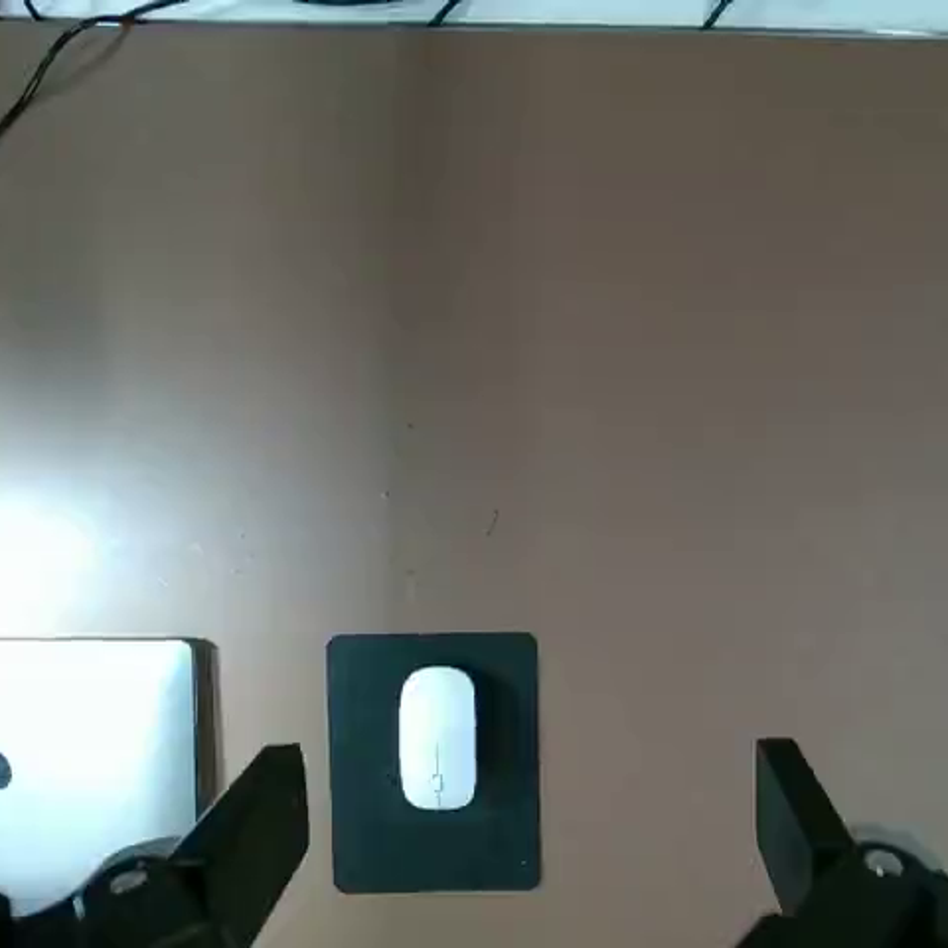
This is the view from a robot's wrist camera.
The white mouse is located 17.1 in from the end effector's fingertips.
